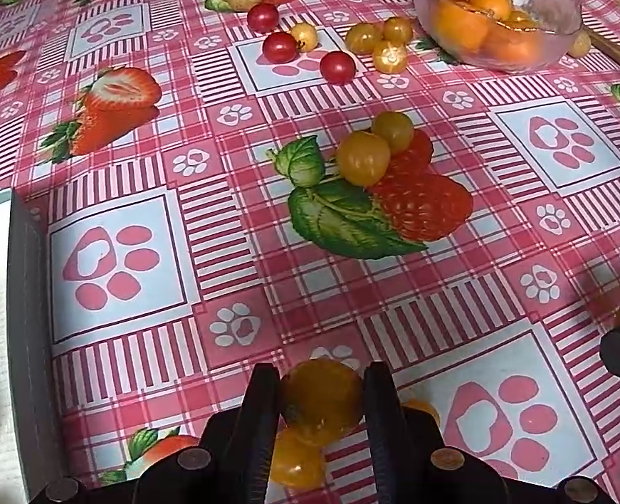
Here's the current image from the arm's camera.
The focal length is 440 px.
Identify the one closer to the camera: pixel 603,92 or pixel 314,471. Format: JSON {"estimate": "pixel 314,471"}
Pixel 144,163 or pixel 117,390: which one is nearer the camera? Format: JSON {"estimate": "pixel 117,390"}
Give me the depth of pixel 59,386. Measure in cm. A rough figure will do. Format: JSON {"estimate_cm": 15}
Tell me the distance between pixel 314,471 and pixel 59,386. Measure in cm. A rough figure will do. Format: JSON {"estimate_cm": 11}
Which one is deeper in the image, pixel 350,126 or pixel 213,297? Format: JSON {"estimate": "pixel 350,126"}
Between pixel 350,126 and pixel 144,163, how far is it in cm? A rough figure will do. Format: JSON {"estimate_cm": 11}
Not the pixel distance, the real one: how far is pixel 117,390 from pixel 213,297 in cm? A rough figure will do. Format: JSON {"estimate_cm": 5}
